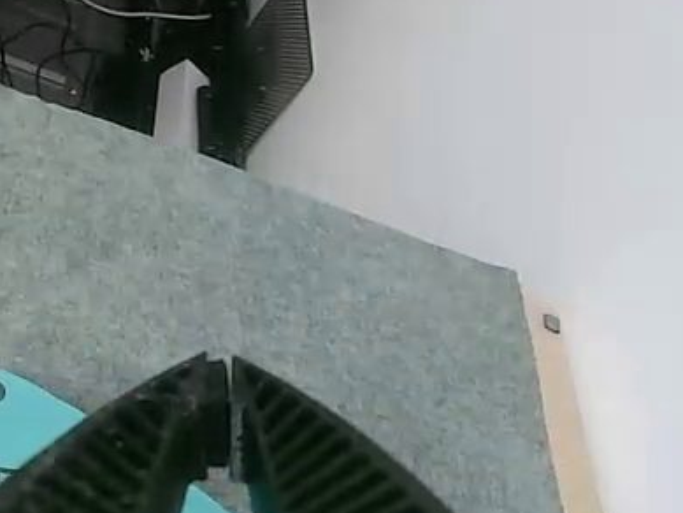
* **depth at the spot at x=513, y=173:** 71.4 centimetres.
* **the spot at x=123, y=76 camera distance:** 139.8 centimetres.
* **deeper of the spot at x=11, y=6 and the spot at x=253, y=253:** The spot at x=11, y=6.
